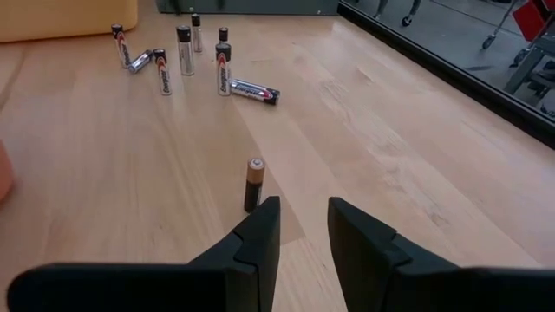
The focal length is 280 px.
Is the spot at (x=284, y=50) further back in the scene than the spot at (x=471, y=202)? Reply YES or NO.
YES

Is the spot at (x=357, y=287) further back in the scene than the spot at (x=483, y=33)? Reply YES or NO.
NO

Is the spot at (x=349, y=255) further back in the scene than the spot at (x=88, y=64)? Reply YES or NO.
NO

What depth would a depth sensor at the camera report for the spot at (x=513, y=31)?
348.3 cm

